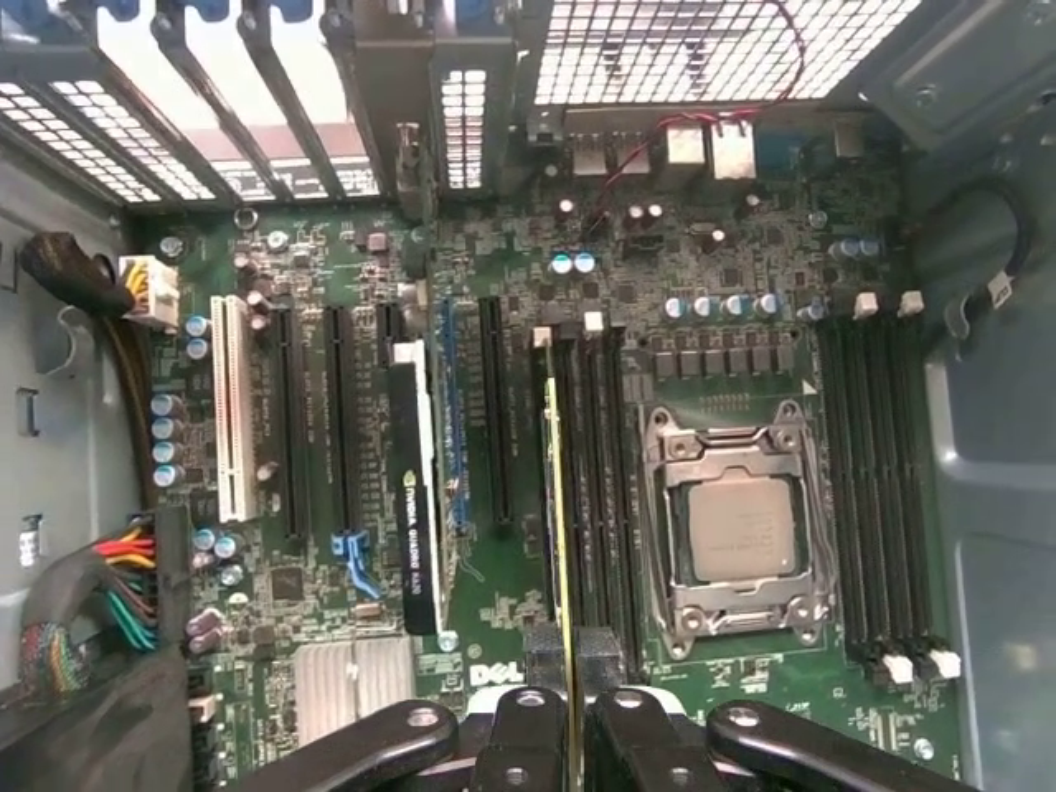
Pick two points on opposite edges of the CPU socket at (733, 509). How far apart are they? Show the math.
Physical span ≈ 8.3 cm
Opposite edges: (725, 428), (747, 630)
Span in the image = sqrt((747 - 725)^2 + (630 - 428)^2) = 203 px
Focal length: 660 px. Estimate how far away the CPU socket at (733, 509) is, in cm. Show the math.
Distance from the camera = focal length * physical span / span in the image = 660 * 8.3 / 203 = 27.0 cm
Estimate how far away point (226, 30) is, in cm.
15.9
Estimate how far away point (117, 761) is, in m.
0.18
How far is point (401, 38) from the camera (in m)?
0.16
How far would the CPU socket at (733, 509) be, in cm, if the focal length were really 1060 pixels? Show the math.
Distance from the camera = focal length * physical span / span in the image = 1060 * 8.3 / 203 = 43.3 cm
